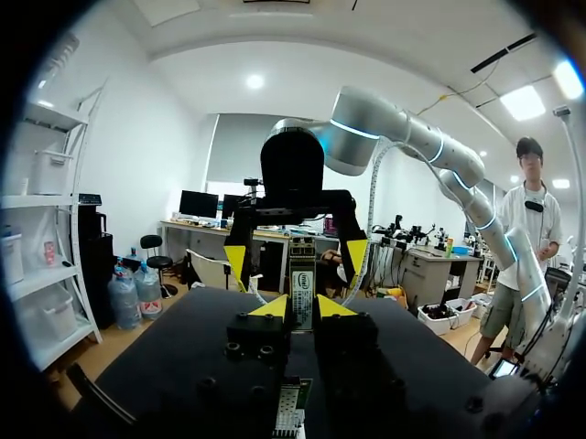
| viewer distance to the spot at pixel x=234, y=171 | 2.90m. |
| 3D distance between the spot at pixel x=217, y=118 and the optical module at pixel x=302, y=294 | 3.66m. |
| the optical module at pixel x=302, y=294 or the spot at pixel x=291, y=102 in front | The optical module at pixel x=302, y=294. |
| deeper of the spot at pixel x=209, y=194 and the spot at pixel x=313, y=353 | The spot at pixel x=209, y=194. |
